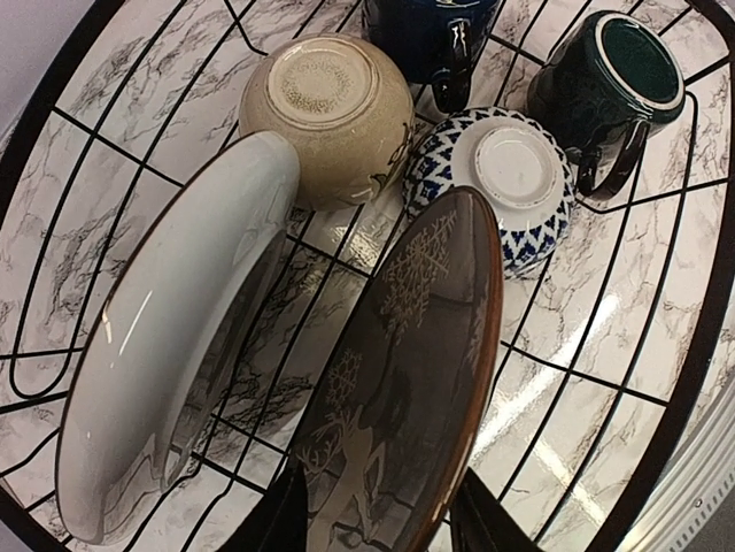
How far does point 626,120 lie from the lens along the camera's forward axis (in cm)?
17.6

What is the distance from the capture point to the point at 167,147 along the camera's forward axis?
266 millimetres

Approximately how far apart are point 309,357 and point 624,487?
0.304m

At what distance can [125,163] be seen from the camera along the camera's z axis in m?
0.265

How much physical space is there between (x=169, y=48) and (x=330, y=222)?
0.225m

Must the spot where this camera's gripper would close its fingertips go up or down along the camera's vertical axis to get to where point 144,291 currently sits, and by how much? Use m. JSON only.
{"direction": "up", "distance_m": 0.051}

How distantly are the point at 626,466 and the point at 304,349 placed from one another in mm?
298

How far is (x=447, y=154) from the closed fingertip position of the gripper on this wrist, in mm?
173

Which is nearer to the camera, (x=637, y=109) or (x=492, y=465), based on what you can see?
(x=637, y=109)

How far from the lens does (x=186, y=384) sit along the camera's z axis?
0.345 ft

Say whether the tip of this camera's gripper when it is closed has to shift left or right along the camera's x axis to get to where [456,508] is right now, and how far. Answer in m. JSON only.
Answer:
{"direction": "right", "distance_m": 0.019}

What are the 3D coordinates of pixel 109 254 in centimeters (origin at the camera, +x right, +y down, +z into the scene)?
(-21.4, -2.3, 26.2)

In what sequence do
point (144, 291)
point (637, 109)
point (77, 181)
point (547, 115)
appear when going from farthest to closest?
point (77, 181)
point (547, 115)
point (637, 109)
point (144, 291)

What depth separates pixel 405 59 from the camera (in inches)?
8.64

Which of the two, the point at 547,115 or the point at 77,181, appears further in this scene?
the point at 77,181

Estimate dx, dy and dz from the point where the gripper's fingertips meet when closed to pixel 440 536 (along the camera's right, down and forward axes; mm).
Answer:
(52, 151, 172)

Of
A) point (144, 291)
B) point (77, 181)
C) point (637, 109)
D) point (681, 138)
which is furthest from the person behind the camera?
point (681, 138)

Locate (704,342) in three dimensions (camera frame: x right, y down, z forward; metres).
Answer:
(0.315, 0.056, 0.275)

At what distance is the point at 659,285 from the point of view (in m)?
0.276

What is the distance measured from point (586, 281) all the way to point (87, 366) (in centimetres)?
30.8

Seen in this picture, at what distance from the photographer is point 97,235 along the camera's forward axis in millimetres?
262

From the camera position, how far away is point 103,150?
0.264 m

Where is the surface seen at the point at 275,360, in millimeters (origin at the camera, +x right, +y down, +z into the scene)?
(-70, 54, 264)

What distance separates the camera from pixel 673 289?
27.6 cm

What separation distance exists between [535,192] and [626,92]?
81 millimetres

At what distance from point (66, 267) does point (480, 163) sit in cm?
33.2

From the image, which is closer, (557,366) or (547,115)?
(547,115)
